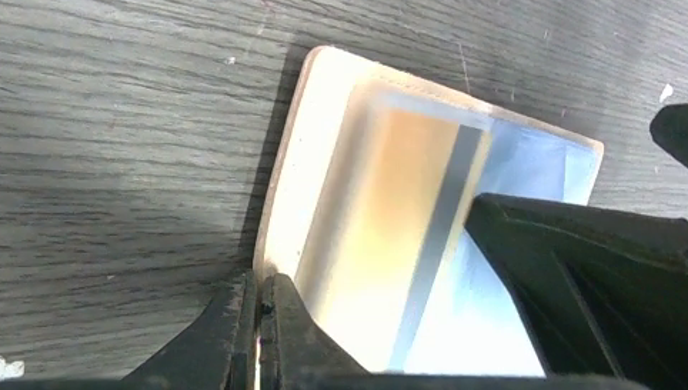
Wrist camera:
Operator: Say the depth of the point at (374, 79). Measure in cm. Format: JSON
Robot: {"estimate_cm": 15.3}
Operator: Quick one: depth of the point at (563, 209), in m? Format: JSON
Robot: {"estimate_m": 0.166}
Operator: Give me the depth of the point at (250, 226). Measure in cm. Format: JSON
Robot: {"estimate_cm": 14.6}
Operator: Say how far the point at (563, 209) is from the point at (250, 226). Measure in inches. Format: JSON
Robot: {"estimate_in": 3.2}
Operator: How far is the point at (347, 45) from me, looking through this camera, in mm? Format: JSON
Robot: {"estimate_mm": 151}
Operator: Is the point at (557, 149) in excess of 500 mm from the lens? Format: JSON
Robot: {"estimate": false}
